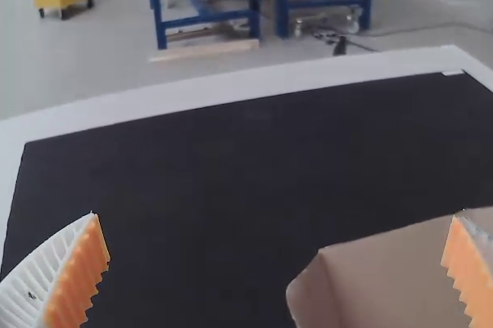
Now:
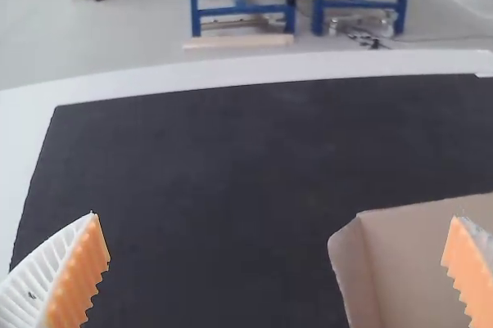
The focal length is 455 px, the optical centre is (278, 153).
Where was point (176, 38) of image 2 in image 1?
[142, 53]
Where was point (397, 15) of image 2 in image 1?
[362, 11]
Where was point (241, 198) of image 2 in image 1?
[213, 227]
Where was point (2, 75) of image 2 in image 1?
out of view
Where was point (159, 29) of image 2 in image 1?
[125, 43]
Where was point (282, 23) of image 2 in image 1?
[247, 28]
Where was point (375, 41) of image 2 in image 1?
[341, 38]
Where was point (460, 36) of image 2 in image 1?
[428, 26]
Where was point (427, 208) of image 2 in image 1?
[395, 236]
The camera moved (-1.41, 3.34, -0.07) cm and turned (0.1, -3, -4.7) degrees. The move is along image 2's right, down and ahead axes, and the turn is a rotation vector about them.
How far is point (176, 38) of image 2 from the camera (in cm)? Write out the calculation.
In image 1: (142, 53)
Lens distortion: too large to triangulate
Depth by eye: about 308.6 cm
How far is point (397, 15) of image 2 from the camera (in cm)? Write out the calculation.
In image 1: (362, 11)
Lens distortion: too large to triangulate
Depth by eye: about 319.8 cm
